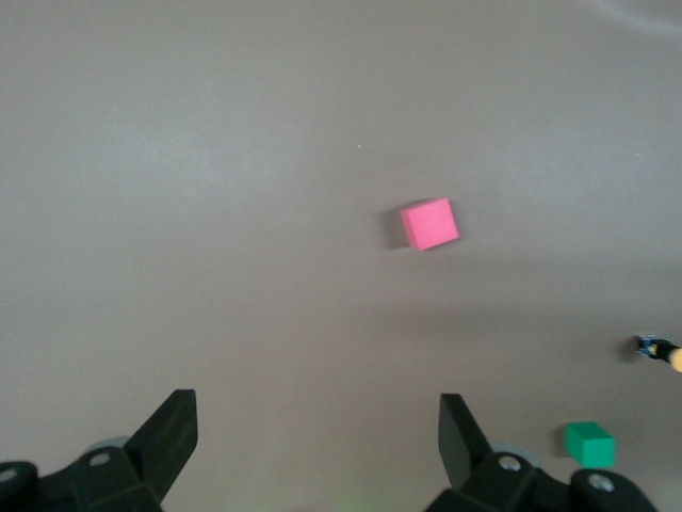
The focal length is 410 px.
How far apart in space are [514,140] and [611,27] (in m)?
0.214

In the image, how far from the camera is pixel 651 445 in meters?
0.707

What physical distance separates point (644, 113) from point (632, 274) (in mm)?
251

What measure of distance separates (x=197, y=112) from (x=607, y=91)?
2.028 feet

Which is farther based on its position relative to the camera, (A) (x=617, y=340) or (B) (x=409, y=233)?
(A) (x=617, y=340)

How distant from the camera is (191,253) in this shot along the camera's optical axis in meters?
0.634

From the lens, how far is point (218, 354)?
2.159 ft

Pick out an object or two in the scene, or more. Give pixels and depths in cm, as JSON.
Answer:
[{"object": "table", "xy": [317, 420], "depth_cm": 67.9}]

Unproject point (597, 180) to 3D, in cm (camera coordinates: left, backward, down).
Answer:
(-39.5, -64.1, -12.5)

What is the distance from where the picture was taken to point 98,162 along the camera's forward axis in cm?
61.0

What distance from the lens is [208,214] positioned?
0.627 m

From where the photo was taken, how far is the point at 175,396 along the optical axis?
0.151 meters

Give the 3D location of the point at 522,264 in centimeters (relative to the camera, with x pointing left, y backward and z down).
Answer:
(-28.4, -65.5, 0.5)

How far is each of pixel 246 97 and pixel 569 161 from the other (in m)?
0.501

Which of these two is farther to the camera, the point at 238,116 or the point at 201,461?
the point at 201,461

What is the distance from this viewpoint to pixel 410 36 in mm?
601

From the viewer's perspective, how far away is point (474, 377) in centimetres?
67.8
